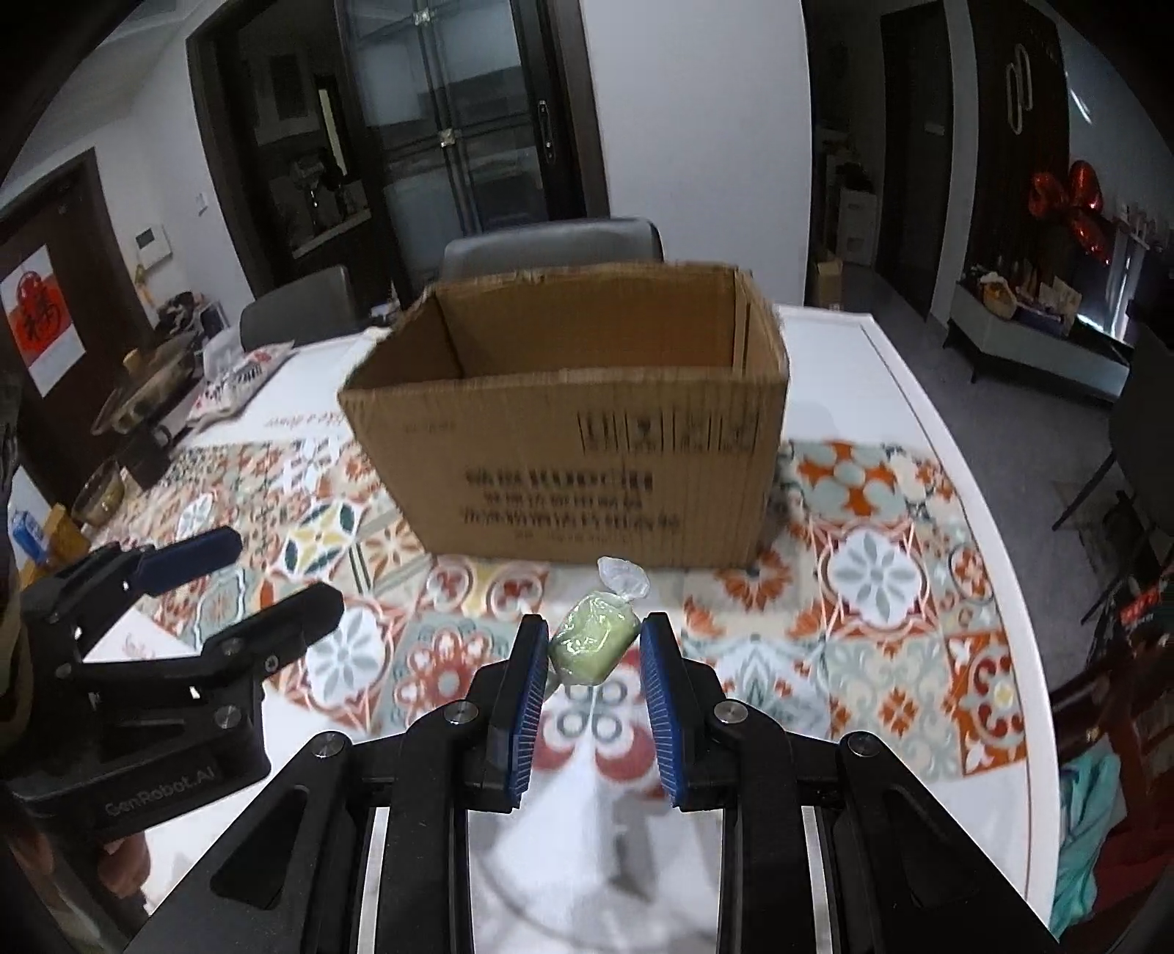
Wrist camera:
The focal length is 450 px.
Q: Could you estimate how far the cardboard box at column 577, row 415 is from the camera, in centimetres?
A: 20.2 cm
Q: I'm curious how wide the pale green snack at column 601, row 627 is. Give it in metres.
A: 0.020 m
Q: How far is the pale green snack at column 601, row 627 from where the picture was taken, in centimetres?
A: 12.5 cm
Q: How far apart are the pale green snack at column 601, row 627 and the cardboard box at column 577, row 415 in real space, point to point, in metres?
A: 0.109 m
